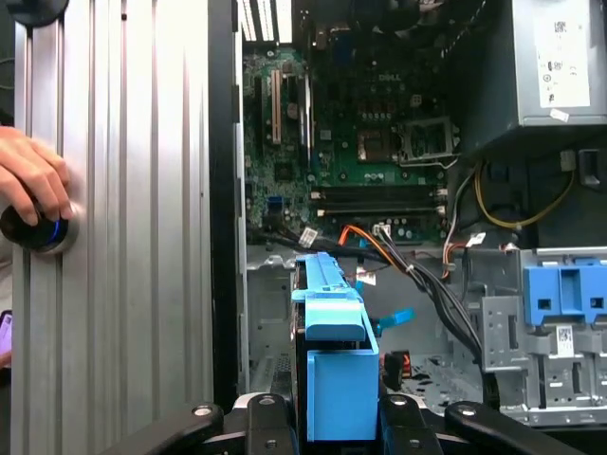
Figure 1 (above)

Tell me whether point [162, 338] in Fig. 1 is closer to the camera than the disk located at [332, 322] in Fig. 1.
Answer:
no
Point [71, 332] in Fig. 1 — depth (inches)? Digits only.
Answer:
18
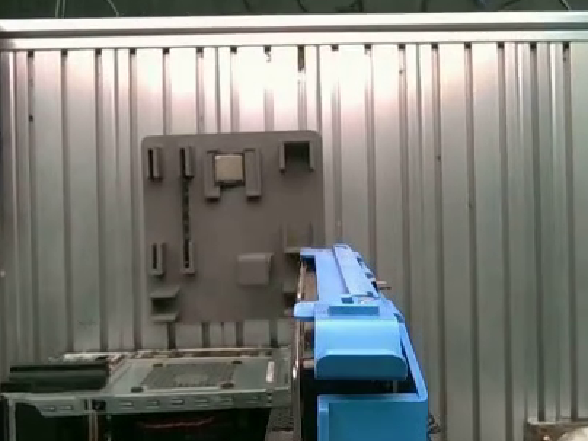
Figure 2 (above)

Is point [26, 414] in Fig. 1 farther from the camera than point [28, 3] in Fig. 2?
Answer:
no
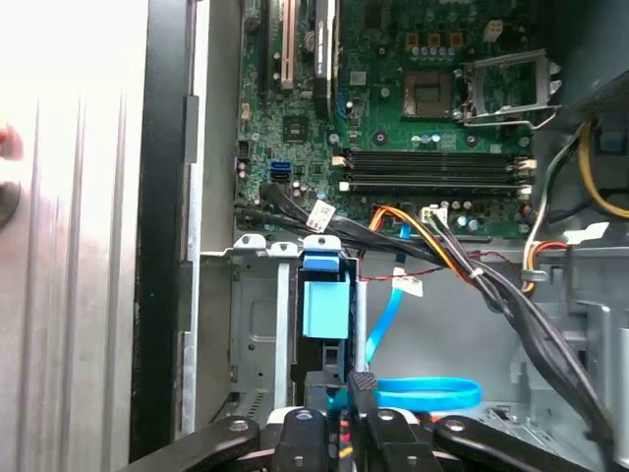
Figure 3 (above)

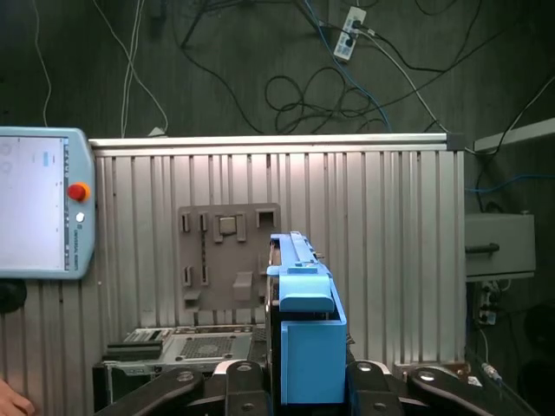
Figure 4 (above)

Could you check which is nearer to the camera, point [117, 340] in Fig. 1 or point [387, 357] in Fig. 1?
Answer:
point [387, 357] in Fig. 1
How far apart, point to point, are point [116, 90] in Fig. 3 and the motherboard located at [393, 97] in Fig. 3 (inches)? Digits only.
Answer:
10
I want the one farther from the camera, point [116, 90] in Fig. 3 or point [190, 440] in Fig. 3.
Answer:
point [116, 90] in Fig. 3
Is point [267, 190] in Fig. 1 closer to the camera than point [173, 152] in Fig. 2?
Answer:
yes
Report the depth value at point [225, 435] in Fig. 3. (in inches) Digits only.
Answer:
4
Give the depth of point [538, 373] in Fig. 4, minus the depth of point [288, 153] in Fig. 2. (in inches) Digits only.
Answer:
37
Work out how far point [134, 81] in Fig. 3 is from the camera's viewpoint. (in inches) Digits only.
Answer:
14
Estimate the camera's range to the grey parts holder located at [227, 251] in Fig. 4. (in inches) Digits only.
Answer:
28
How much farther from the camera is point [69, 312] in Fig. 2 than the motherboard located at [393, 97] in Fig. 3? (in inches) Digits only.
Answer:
14
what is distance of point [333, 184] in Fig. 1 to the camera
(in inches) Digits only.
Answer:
18
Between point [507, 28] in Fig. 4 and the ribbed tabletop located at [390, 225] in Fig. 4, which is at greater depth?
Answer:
point [507, 28] in Fig. 4
